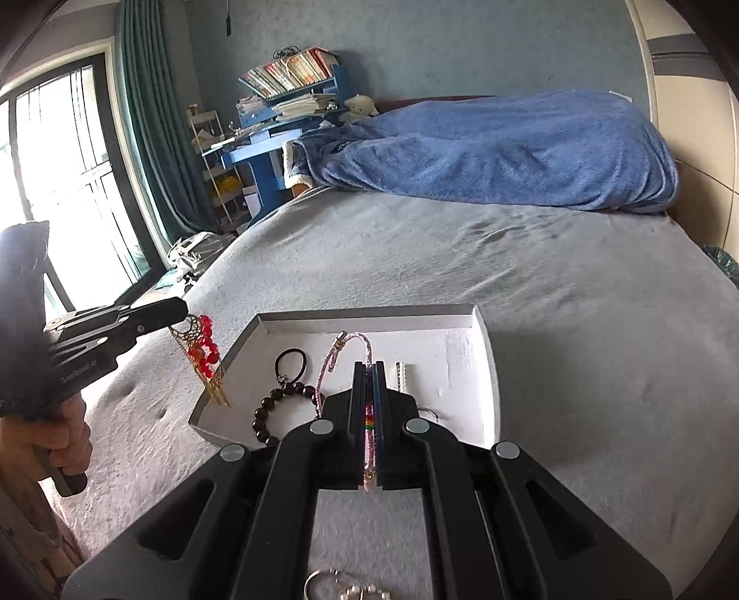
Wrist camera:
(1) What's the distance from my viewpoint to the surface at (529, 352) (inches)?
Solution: 11.1
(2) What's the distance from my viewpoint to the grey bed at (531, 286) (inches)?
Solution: 14.9
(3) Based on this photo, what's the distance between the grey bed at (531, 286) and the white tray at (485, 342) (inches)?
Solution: 7.3
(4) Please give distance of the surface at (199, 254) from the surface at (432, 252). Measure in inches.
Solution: 55.9
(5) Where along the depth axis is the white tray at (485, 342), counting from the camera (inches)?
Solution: 10.3
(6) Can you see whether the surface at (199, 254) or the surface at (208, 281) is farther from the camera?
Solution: surface at (199, 254)
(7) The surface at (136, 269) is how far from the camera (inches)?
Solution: 63.0
